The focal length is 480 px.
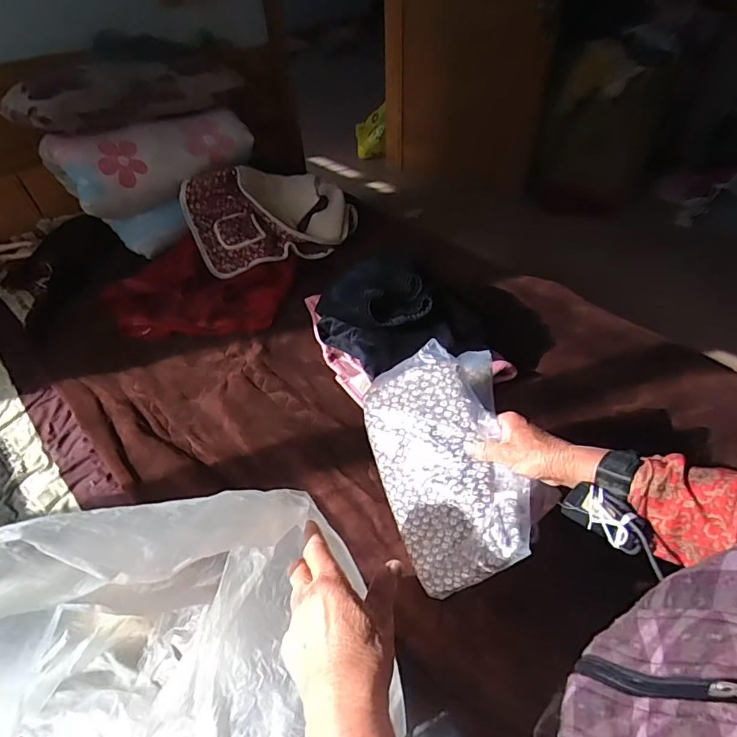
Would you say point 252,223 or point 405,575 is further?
point 252,223

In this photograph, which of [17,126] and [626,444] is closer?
[626,444]

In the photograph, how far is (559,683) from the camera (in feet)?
2.282

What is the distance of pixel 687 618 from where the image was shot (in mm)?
269

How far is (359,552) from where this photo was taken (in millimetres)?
849

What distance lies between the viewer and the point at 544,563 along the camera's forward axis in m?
0.850

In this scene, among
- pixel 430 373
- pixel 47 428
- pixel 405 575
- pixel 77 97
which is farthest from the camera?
pixel 77 97

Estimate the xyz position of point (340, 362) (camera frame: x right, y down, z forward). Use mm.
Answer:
(-70, -14, 1202)

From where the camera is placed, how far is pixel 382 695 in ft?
1.075

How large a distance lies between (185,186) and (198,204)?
0.065m

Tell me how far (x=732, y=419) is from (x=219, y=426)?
43.30 inches

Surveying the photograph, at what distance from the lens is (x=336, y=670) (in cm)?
33.6

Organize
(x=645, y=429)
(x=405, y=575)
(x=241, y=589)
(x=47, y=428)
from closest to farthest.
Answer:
1. (x=241, y=589)
2. (x=405, y=575)
3. (x=645, y=429)
4. (x=47, y=428)

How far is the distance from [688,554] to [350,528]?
0.557 m

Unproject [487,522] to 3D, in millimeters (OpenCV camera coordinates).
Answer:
(138, 179, 559)

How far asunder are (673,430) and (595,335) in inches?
11.54

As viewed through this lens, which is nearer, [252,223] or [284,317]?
[284,317]

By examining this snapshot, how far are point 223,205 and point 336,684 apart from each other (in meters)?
1.523

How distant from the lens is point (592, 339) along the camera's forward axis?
1180mm

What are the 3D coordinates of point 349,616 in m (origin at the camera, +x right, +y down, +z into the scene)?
(-0.014, 0.186, 0.363)

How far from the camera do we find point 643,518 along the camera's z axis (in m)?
0.473

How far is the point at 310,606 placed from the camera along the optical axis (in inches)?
14.82

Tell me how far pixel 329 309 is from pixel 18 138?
134.9 centimetres
